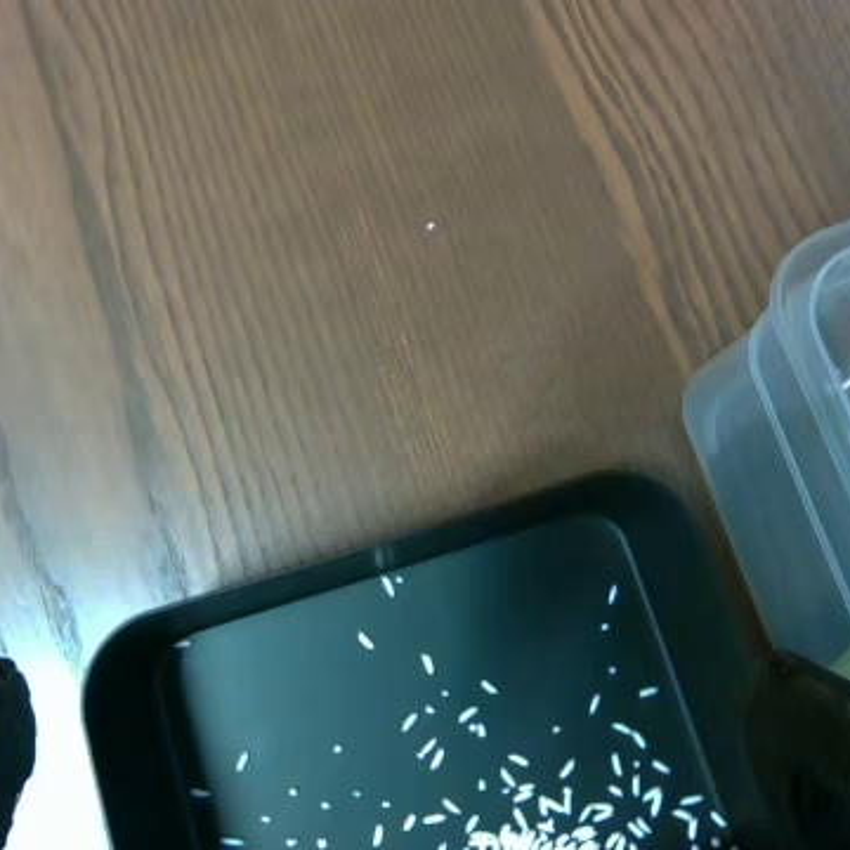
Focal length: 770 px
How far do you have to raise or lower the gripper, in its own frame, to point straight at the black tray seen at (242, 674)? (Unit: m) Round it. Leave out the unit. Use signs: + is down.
0.12

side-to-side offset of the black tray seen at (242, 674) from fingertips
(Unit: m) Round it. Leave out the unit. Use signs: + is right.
-0.05

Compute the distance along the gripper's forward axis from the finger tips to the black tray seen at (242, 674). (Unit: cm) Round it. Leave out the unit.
12

